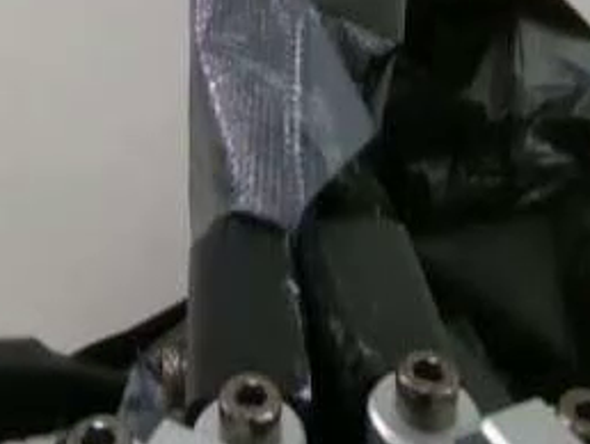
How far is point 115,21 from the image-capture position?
40.7 cm

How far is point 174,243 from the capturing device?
400 millimetres

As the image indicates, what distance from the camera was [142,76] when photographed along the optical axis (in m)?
0.40

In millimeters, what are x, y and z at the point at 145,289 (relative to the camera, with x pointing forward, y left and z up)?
(400, 82, -27)

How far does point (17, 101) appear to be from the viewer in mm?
414

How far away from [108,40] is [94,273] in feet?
0.32

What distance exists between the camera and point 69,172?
0.41 m

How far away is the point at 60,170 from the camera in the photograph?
408 millimetres

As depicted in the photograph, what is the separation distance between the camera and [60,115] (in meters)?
0.41

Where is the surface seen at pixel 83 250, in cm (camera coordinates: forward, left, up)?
(40.5, 11.8, -1.2)

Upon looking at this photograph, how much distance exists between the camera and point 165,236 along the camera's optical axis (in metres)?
0.40

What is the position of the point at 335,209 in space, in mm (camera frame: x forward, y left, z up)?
(126, -6, 2)

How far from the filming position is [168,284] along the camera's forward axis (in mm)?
400
